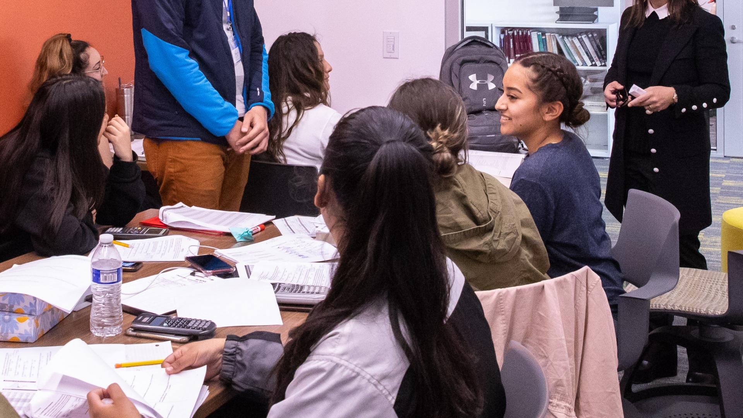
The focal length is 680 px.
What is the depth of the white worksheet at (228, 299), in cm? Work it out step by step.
Edges: (176, 305), (277, 301)
Actual size parallel to the image plane ~ 22.4 cm
Size in pixels = sqrt((277 - 176)**2 + (305 - 301)**2) = 101 px
Distance = focal length * actual size / size in pixels = 680 * 22.4 / 101 = 150.8 cm
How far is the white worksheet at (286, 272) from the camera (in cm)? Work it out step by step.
Edges: (236, 270), (335, 271)
Actual size parallel to the image plane ~ 24.8 cm
Size in pixels = sqrt((335 - 236)**2 + (271 - 270)**2) = 99 px
Distance = focal length * actual size / size in pixels = 680 * 24.8 / 99 = 170.3 cm
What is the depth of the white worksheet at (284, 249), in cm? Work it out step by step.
Edges: (215, 250), (337, 250)
Actual size parallel to the image plane ~ 33.9 cm
Size in pixels = 337 - 215 = 122 px
Distance = focal length * actual size / size in pixels = 680 * 33.9 / 122 = 189.0 cm
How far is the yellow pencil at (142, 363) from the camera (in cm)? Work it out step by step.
Edges: (114, 365), (163, 361)
Actual size parallel to the image plane ~ 8.9 cm
Size in pixels = sqrt((163 - 114)**2 + (365 - 361)**2) = 49 px
Distance = focal length * actual size / size in pixels = 680 * 8.9 / 49 = 123.5 cm
